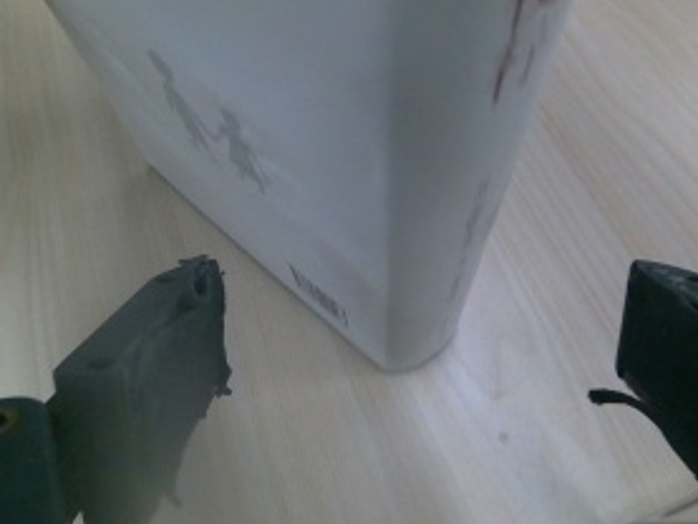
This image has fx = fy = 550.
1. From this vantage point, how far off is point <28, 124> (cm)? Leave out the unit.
27.2
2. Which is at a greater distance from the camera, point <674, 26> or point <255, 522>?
point <674, 26>
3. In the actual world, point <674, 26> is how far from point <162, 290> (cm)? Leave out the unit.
31.9
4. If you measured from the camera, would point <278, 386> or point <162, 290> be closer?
point <162, 290>
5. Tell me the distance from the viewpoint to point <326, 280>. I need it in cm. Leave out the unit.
18.2
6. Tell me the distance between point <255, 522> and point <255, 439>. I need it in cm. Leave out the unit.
2.7
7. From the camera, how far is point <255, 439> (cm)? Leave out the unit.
19.9
